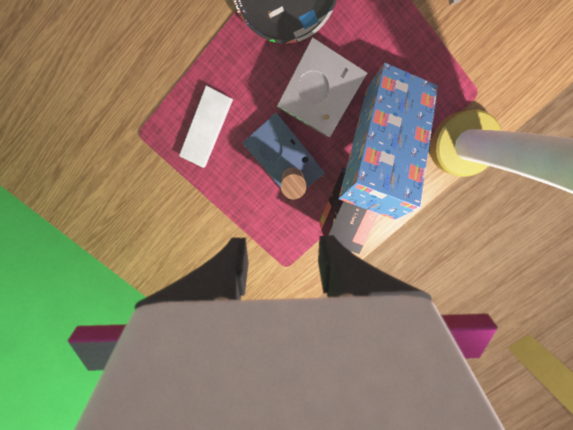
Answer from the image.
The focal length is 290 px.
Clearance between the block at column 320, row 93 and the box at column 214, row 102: 63 mm
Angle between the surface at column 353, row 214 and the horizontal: 0 degrees
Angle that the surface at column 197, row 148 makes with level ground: 0 degrees
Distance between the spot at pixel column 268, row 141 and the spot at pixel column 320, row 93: 93 mm
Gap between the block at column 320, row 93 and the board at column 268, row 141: 6 mm
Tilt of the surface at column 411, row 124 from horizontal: 36 degrees
